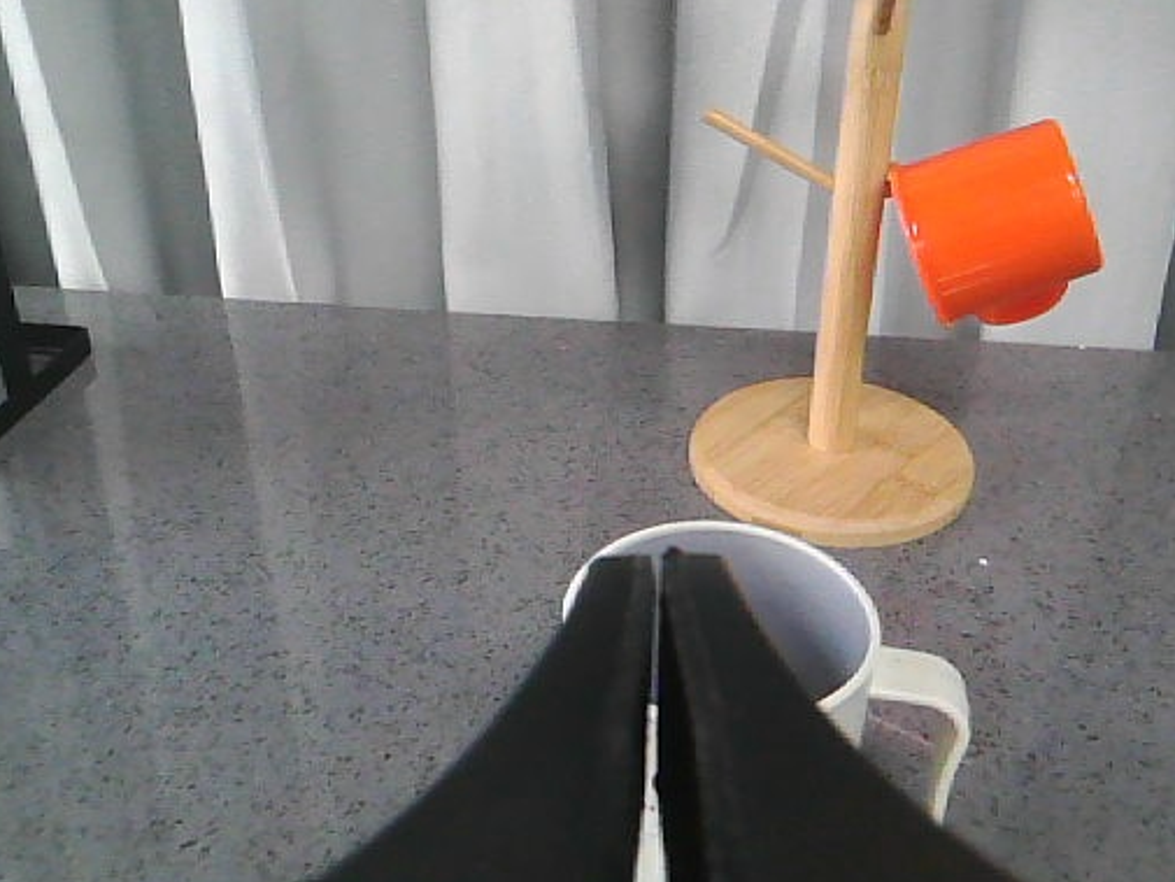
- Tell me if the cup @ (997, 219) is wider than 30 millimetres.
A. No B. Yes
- B
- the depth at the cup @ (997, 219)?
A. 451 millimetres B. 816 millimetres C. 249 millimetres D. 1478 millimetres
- A
